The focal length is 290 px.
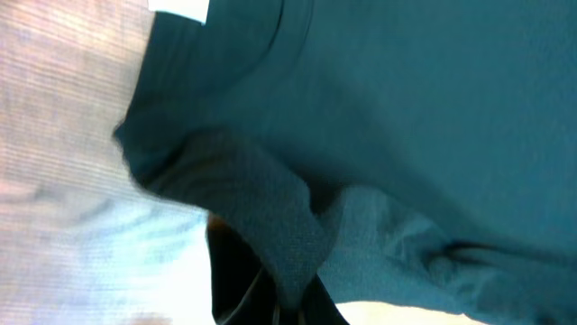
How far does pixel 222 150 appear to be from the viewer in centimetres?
19.8

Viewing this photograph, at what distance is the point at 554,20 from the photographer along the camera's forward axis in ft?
0.77

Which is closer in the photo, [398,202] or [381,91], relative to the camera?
[381,91]

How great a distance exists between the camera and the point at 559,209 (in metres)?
0.29

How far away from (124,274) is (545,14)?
1.256 feet

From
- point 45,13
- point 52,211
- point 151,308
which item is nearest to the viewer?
point 45,13

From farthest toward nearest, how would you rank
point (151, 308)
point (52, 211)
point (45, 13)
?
point (151, 308), point (52, 211), point (45, 13)

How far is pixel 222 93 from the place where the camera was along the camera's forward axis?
0.20 metres

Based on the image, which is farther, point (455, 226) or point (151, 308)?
point (455, 226)

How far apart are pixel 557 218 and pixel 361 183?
0.23m

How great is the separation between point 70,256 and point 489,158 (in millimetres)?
342

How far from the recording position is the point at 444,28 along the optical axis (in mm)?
216

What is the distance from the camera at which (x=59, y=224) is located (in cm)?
19.4

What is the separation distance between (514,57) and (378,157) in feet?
0.46

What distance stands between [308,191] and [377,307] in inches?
5.61

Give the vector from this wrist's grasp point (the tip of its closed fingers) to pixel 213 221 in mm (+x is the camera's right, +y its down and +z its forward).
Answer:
(-55, 9, 121)

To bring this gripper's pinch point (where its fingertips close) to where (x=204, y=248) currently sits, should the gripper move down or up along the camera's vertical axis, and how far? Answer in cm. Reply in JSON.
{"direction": "down", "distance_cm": 3.1}

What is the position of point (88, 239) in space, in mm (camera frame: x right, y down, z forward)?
(-138, 53, 200)

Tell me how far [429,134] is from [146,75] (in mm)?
215

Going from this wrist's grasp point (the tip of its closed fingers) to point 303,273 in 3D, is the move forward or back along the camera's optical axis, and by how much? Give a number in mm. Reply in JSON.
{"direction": "back", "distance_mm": 19}

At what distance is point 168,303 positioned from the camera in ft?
0.74

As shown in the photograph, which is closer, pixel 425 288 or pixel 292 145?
pixel 292 145

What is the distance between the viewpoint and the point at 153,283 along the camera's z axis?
0.720 ft

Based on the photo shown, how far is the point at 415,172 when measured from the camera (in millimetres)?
246

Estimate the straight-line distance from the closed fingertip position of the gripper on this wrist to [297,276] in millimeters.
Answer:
21

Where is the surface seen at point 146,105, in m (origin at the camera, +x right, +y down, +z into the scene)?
(-0.091, -0.037, 0.186)

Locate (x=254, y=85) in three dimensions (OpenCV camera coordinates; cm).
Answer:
(-2.4, -5.3, 19.9)
